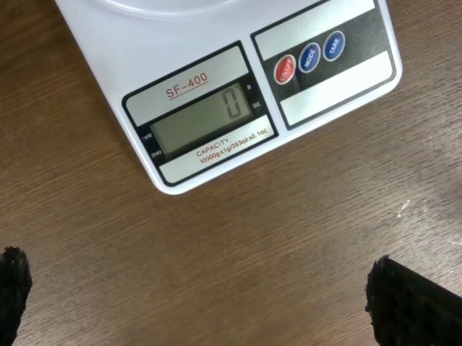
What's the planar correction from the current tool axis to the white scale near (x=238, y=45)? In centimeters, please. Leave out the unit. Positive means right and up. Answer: 1.7, 3.9
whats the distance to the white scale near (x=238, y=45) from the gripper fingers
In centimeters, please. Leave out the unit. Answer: 12.3
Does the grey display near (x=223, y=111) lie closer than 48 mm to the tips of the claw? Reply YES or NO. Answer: NO.
